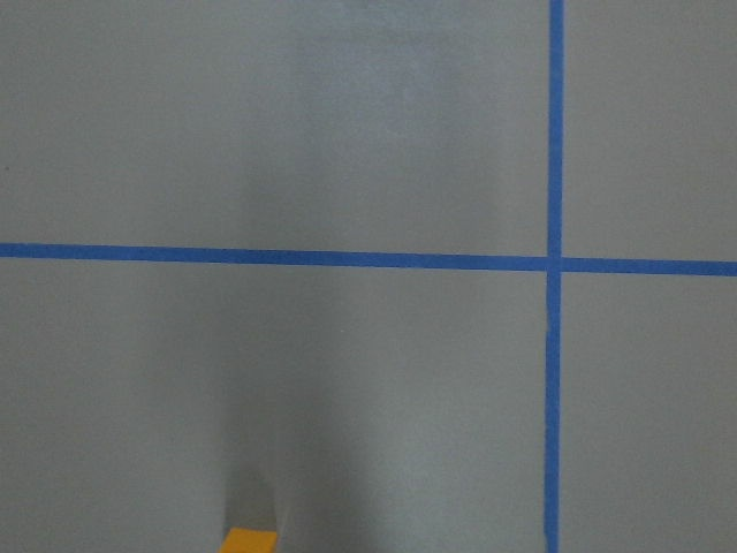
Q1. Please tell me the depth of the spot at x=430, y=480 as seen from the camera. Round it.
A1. 0.36 metres

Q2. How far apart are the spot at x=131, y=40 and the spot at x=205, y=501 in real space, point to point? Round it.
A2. 0.32 metres

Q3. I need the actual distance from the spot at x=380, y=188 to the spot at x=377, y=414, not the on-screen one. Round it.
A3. 0.15 metres

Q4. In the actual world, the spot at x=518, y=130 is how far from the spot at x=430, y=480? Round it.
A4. 0.25 metres

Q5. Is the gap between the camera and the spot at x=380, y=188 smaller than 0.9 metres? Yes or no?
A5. yes

